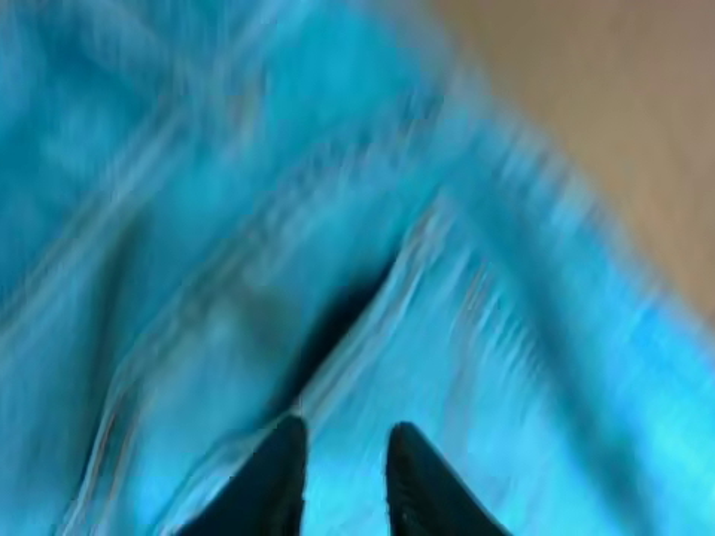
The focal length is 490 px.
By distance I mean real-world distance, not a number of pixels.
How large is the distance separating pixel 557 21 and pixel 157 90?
0.170 meters

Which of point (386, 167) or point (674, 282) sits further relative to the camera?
point (674, 282)

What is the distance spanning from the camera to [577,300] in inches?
9.29

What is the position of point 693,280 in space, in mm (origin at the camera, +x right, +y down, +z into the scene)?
(180, 7, 261)

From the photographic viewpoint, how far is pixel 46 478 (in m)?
0.170

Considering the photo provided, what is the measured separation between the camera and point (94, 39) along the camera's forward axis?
0.157 m

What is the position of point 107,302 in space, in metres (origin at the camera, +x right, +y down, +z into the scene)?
(-0.088, 0.012, 0.169)

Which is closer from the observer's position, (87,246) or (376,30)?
(87,246)

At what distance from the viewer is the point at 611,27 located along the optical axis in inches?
8.70

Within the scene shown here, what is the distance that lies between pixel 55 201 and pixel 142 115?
0.134 feet

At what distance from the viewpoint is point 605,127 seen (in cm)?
22.8

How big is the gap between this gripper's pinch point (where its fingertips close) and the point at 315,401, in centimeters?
10.7

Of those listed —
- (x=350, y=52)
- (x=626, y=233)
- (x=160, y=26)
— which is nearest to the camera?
(x=160, y=26)

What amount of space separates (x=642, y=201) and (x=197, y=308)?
216mm

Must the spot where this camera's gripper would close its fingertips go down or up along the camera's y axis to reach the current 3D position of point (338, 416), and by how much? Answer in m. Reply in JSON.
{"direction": "down", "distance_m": 0.028}

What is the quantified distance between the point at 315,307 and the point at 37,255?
99 mm

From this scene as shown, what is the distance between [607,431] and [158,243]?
0.782ft

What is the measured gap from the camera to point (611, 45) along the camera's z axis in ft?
0.730

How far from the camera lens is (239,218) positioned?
18.0 centimetres

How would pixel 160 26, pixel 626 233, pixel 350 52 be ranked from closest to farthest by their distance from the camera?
pixel 160 26
pixel 350 52
pixel 626 233

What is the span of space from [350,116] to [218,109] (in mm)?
50

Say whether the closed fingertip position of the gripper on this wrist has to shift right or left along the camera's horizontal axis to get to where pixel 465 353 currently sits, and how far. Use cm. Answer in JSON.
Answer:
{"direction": "right", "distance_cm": 5.1}

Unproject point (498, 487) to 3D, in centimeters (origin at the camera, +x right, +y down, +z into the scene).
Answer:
(6.9, 10.7, 23.6)

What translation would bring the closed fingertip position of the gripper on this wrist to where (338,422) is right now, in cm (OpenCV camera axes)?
(-0.5, 3.1, 10.9)

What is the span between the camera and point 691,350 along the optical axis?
26.8cm

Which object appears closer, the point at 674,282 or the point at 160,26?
the point at 160,26

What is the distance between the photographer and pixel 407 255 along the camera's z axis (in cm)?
20.4
